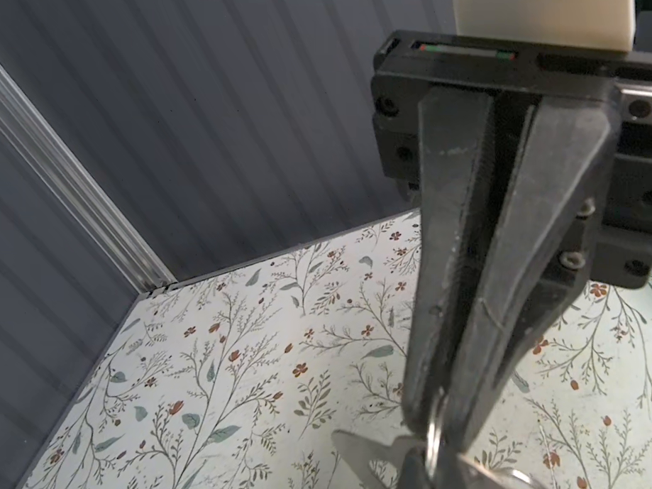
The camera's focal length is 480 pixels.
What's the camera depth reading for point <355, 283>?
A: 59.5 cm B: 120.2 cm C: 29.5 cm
A

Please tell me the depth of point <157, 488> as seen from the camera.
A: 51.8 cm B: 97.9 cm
A

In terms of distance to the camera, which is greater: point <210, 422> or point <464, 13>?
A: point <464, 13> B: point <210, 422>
B

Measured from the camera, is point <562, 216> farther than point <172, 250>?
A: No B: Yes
A

